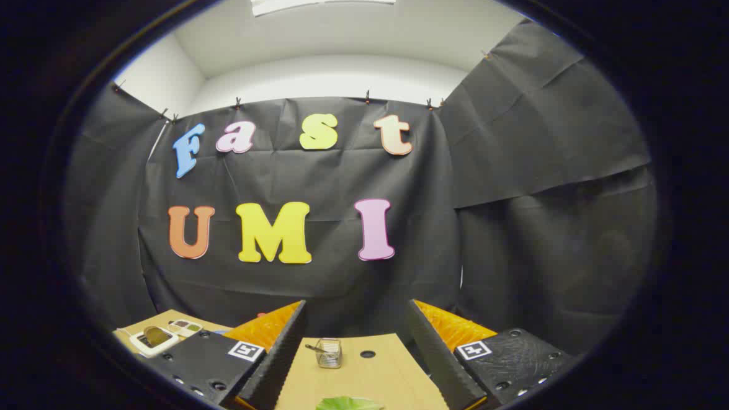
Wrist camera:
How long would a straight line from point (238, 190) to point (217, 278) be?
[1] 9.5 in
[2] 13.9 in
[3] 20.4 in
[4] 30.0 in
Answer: 3
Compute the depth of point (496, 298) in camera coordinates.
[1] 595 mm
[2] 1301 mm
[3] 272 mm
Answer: 1
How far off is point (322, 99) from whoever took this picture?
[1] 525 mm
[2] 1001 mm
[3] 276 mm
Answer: 2
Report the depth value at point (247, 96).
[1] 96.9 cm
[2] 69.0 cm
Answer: 1
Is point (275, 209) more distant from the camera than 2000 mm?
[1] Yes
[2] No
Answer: 2
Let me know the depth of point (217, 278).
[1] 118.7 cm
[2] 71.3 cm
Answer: 2
